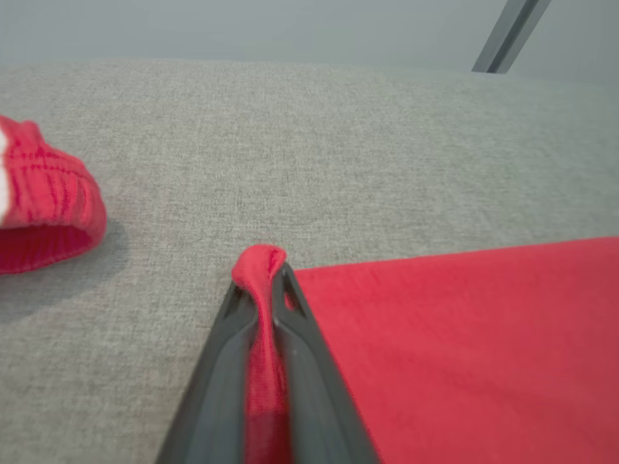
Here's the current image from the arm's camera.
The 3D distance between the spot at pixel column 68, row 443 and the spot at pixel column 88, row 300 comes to four centimetres.
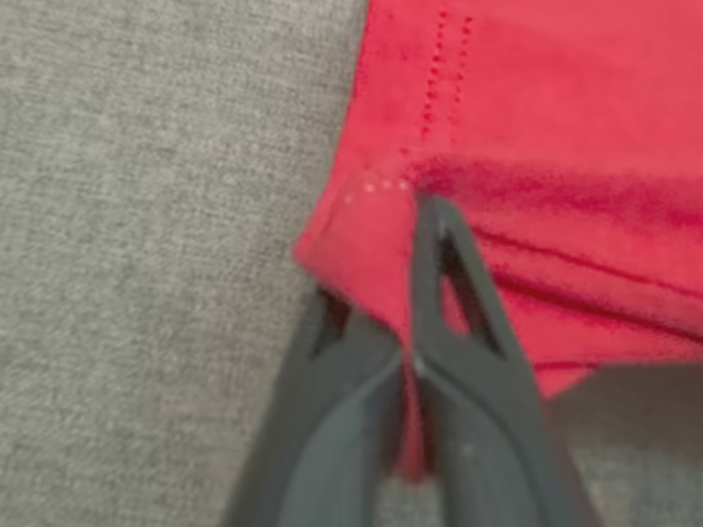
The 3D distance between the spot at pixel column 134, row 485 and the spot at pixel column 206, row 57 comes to seven centimetres.
